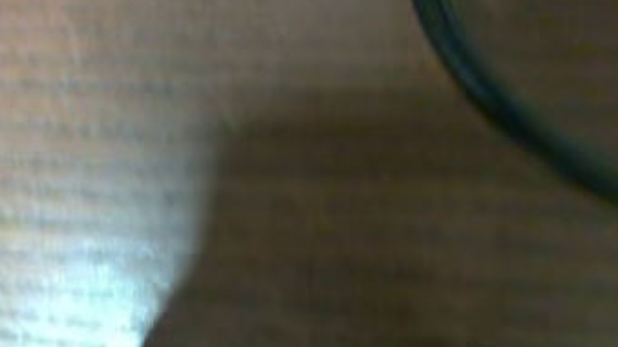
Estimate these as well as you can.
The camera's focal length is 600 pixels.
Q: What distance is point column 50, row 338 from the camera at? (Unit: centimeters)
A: Roughly 9.7 centimeters.
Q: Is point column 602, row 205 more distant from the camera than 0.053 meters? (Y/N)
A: Y.
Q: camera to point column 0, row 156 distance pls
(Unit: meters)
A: Roughly 0.096 meters.
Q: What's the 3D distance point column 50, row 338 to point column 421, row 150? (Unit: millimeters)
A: Roughly 69 millimeters.
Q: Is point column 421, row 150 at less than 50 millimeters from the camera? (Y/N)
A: N.
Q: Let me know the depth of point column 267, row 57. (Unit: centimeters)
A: Roughly 9.3 centimeters.
